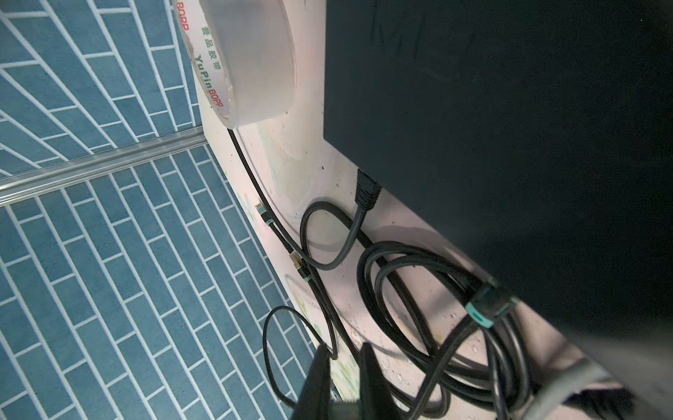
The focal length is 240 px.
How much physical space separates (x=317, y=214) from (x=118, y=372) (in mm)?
571

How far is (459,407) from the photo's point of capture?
0.175m

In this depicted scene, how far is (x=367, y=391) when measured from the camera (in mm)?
69

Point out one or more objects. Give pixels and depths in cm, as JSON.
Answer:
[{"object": "plug", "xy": [488, 307], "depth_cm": 9.2}, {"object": "table", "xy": [291, 152], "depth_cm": 22.1}, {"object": "switch", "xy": [491, 109], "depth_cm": 5.8}]

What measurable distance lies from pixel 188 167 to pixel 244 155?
0.348 metres

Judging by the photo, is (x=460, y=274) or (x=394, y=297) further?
(x=394, y=297)

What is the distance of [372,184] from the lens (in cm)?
12.1

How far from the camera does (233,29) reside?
0.131 meters

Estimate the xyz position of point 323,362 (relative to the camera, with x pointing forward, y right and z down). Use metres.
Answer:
(0.081, -0.007, 0.046)

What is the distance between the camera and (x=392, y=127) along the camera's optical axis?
0.084 metres

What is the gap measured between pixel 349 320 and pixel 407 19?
0.918ft

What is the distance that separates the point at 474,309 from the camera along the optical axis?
9.9cm

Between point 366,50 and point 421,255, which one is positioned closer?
point 366,50

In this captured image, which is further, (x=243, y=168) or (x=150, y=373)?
(x=150, y=373)

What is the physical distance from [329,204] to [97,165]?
610 millimetres

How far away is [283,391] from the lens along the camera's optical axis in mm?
595

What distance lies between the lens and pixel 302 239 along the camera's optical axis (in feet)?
0.933

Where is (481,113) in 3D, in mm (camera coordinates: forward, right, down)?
(60, 35, -25)
